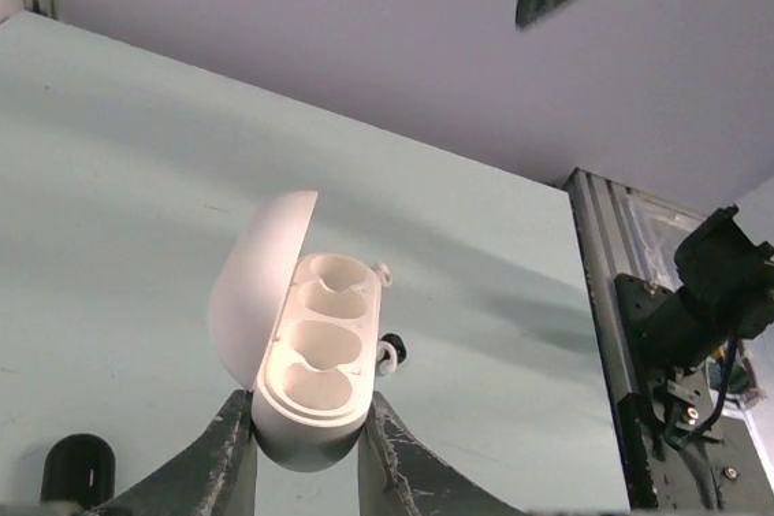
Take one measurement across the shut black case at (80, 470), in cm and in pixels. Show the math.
Physical span ≈ 3.9 cm
Edges: (44, 466), (114, 474)
Apparent span = sqrt((114 - 44)^2 + (474 - 466)^2) = 70 px
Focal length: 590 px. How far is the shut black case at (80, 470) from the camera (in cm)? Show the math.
Distance from the camera = focal length * physical span / apparent span = 590 * 3.9 / 70 = 32.9 cm
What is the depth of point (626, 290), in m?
0.620
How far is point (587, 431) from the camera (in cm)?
49.2
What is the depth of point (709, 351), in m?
0.529
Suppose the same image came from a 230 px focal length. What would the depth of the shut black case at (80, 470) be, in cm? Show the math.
Distance from the camera = focal length * physical span / apparent span = 230 * 3.9 / 70 = 12.8 cm
